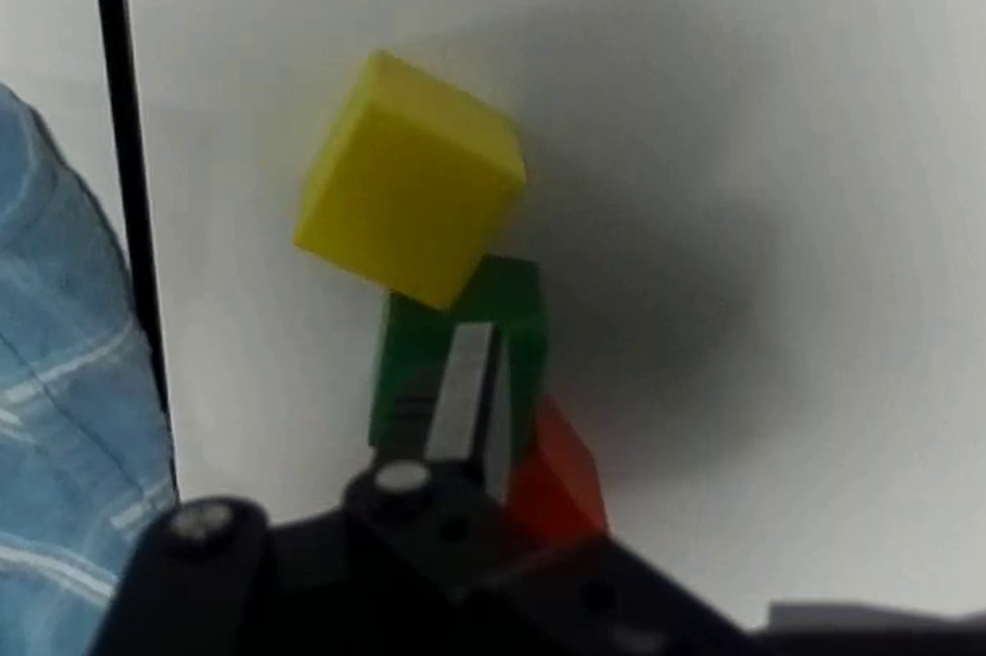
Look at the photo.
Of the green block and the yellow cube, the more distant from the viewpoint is the green block.
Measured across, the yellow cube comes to 52 millimeters.
